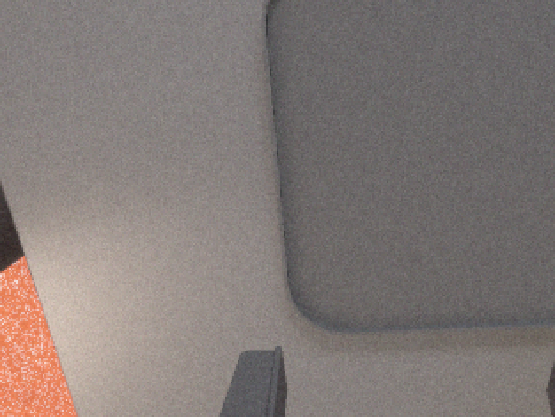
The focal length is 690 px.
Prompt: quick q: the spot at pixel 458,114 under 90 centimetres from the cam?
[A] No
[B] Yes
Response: [B]

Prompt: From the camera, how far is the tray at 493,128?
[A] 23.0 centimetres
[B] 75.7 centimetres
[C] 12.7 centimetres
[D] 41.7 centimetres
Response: [D]

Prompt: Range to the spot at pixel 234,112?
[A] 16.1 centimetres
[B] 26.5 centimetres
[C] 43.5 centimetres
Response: [C]

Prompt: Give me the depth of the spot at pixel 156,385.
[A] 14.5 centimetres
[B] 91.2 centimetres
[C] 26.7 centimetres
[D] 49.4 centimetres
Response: [D]

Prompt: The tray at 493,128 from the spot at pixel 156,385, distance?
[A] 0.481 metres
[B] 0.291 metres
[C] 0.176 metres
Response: [B]

